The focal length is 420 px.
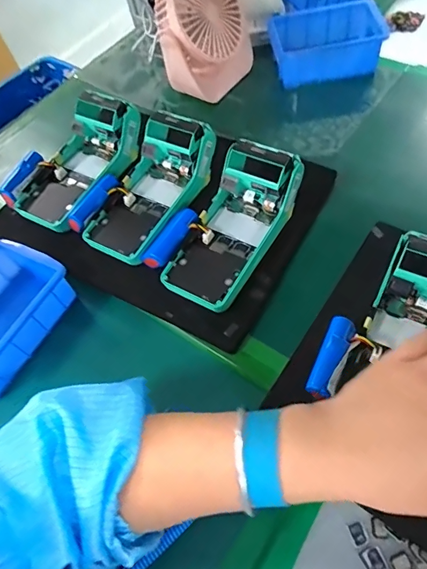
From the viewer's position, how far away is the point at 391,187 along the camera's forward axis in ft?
1.496

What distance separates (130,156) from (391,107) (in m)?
0.332

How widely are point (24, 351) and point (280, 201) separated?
28.6 cm

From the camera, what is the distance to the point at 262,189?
1.369 feet

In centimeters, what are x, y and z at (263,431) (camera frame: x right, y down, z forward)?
(3.0, 8.7, 24.4)

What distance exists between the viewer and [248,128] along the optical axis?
585mm

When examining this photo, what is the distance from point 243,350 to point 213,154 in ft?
0.737

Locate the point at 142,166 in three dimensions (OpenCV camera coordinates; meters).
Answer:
(-0.081, -0.136, 0.484)

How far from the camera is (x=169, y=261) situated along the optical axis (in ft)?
1.338

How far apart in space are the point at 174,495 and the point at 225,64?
0.508 metres

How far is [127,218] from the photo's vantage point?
17.83 inches

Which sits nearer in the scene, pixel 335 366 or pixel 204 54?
pixel 335 366

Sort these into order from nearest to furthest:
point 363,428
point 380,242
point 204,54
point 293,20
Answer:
point 363,428 < point 380,242 < point 204,54 < point 293,20

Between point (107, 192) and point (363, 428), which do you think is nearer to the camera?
point (363, 428)

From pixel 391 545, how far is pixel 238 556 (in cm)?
11.2

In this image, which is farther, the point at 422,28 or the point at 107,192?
the point at 422,28

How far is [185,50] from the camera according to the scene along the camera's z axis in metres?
0.512

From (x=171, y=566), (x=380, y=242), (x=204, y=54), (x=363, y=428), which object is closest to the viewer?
(x=363, y=428)

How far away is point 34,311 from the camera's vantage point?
395 millimetres

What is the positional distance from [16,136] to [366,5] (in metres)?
0.505

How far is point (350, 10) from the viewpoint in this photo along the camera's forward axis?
564 mm

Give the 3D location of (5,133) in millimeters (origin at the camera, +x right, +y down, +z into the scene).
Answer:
(-283, -206, 584)

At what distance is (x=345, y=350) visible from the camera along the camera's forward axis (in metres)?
0.325
